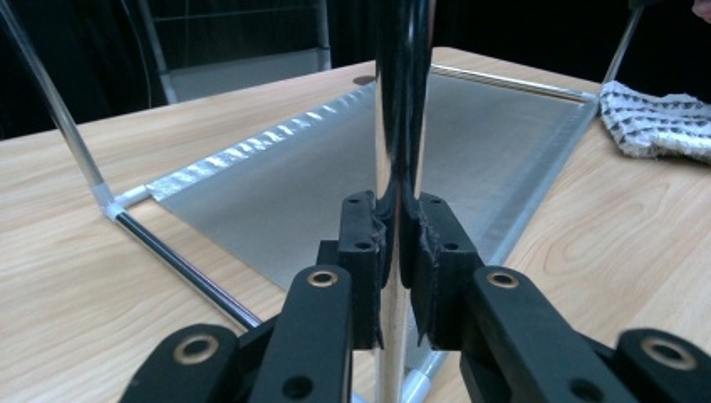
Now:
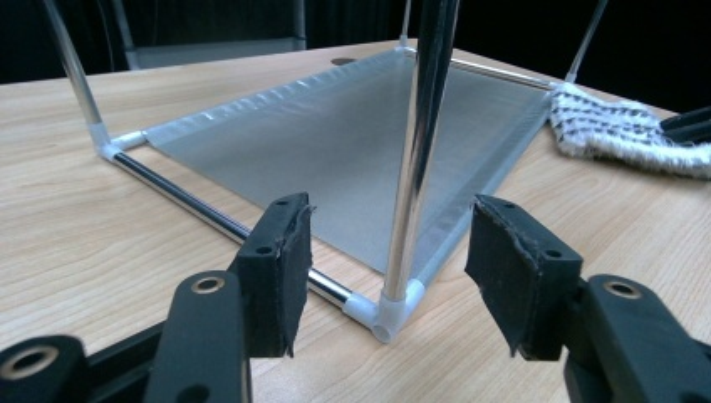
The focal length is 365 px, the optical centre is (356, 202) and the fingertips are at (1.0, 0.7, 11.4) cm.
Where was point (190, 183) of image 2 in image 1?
[186, 244]
